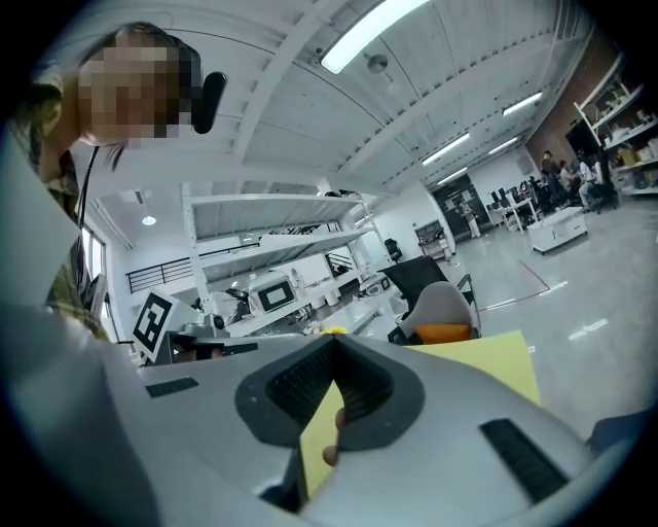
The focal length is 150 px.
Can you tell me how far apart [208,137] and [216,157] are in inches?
10.49

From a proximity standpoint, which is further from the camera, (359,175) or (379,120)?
(359,175)

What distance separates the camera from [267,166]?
186.5 centimetres

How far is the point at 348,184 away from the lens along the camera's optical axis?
3081 millimetres

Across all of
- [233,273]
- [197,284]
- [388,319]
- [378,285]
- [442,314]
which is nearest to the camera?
[197,284]

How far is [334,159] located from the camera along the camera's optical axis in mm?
2534

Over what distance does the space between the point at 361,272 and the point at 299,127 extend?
1.968 m

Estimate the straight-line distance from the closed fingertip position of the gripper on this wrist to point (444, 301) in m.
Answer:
0.959

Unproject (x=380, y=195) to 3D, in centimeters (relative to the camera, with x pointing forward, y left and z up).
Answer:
(421.4, -138.1, 187.1)

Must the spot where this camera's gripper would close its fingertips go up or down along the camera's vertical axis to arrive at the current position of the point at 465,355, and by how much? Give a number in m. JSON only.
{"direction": "down", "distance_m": 0.212}

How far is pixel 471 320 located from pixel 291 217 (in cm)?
180.2

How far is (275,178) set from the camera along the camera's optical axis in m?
2.069

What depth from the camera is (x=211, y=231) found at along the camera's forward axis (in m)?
1.193

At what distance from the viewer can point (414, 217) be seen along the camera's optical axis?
463.6 centimetres

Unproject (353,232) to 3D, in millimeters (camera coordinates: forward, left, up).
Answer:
(1685, -219, 302)

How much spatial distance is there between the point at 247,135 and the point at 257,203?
889 millimetres

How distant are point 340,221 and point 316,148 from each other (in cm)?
124.2

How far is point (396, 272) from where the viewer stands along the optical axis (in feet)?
3.905

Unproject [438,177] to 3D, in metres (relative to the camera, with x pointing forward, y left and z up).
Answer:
(4.484, -3.701, 2.886)

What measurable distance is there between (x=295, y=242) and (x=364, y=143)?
2412 millimetres

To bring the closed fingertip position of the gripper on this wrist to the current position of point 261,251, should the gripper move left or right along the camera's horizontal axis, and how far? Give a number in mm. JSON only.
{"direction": "left", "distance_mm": 465}

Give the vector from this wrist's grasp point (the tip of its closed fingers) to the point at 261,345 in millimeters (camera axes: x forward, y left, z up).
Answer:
(7, 53, -19)

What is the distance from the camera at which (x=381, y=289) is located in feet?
6.129

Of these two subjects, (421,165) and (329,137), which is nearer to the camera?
(329,137)

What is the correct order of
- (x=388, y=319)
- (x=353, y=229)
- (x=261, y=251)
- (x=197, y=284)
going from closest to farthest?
(x=197, y=284), (x=261, y=251), (x=388, y=319), (x=353, y=229)

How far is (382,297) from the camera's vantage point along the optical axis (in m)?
1.695
